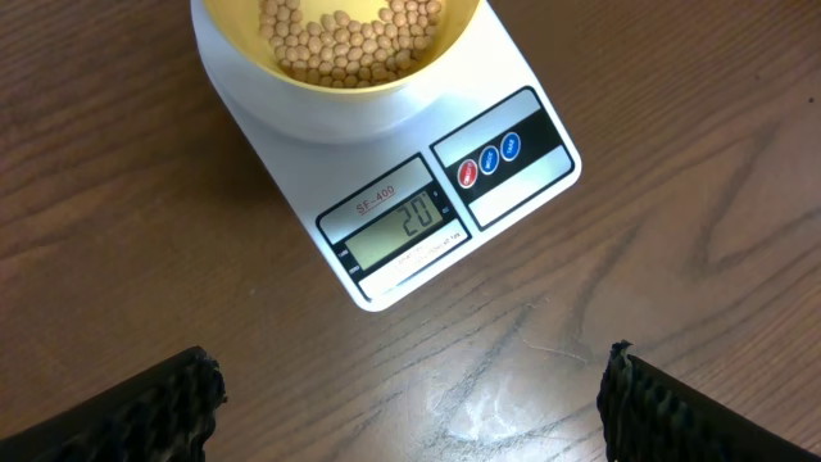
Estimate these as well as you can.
What is the position of the display in millimeters, measured from the camera along the axes x forward, y left, z up?
226, 6, 3
